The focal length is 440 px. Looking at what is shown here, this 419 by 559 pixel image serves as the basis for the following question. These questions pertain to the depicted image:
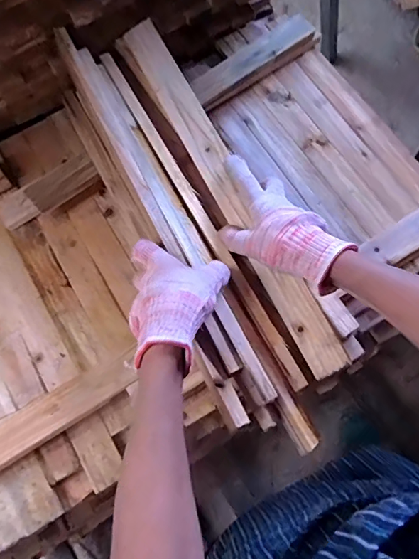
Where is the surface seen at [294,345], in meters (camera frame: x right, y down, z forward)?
(0.091, 0.071, 0.477)

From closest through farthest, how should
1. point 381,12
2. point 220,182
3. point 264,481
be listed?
point 220,182 → point 264,481 → point 381,12

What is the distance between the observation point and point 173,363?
0.385m

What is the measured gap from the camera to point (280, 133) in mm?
648

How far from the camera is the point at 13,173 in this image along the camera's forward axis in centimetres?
63.8

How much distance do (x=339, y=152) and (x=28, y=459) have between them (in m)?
0.565

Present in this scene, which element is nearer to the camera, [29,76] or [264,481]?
[29,76]

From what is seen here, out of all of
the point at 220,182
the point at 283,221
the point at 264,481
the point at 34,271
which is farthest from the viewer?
the point at 264,481

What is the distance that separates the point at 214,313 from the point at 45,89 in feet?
1.426

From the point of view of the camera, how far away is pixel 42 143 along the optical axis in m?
0.659

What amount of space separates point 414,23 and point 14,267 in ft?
5.844

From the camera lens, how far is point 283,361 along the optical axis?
0.463 m

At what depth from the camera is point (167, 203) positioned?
0.503 m

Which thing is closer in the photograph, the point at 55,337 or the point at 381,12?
the point at 55,337

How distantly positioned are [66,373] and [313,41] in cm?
60.2

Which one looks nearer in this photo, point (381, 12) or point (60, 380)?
point (60, 380)

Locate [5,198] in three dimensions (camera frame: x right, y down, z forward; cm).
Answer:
(-28.5, -11.3, 62.1)

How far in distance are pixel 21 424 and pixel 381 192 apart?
540mm

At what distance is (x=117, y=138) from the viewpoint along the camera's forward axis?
0.524 m

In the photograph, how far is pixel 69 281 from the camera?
590 mm

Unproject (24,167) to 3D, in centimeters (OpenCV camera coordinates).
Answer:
(-27.0, -16.3, 64.8)

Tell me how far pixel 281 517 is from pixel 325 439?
0.690m

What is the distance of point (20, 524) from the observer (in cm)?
48.7
